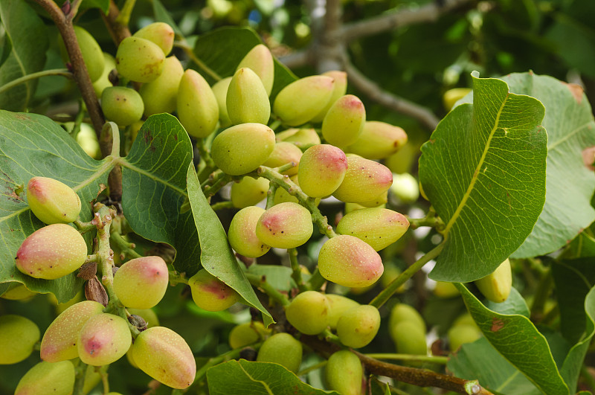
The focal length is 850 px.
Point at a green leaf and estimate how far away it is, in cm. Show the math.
Position in the image: (485, 178)
Opposite edges: (467, 280), (503, 81)
Size in pixels = sqrt((503 - 467)**2 + (280 - 81)**2) = 202 px
True size ~ 6.9 cm
Distance = focal length * true size / size in pixels = 850 * 6.9 / 202 = 29.0 cm
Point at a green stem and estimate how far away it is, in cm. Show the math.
Position in the image: (108, 261)
Opposite edges: (97, 203), (133, 337)
Size in pixels = sqrt((133 - 97)**2 + (337 - 203)**2) = 139 px
True size ~ 4.2 cm
Distance = focal length * true size / size in pixels = 850 * 4.2 / 139 = 25.7 cm
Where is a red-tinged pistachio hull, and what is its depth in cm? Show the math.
Position in the image: (51, 252)
Opposite edges: (15, 263), (85, 242)
Size in pixels = sqrt((85 - 15)**2 + (263 - 242)**2) = 73 px
True size ~ 2.1 cm
Distance = focal length * true size / size in pixels = 850 * 2.1 / 73 = 24.5 cm
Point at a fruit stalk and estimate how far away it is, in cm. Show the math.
Position in the image: (298, 195)
Opposite edges: (260, 166), (335, 233)
Size in pixels = sqrt((335 - 260)**2 + (233 - 166)**2) = 101 px
True size ~ 3.3 cm
Distance = focal length * true size / size in pixels = 850 * 3.3 / 101 = 27.8 cm
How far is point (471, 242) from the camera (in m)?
0.299
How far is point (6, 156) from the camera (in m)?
0.271
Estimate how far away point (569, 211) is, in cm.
32.8
